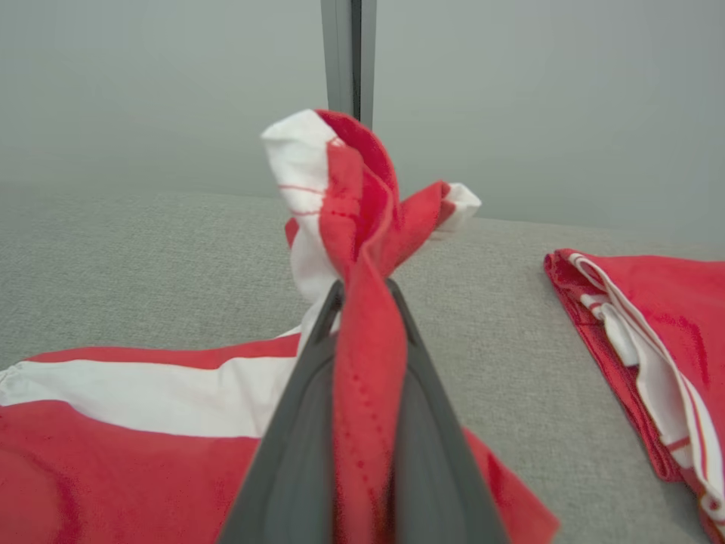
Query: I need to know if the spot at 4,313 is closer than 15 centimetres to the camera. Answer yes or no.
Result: no
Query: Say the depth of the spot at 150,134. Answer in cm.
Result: 60 centimetres
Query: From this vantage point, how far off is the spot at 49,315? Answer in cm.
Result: 24 centimetres
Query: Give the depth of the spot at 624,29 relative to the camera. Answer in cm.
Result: 40 centimetres
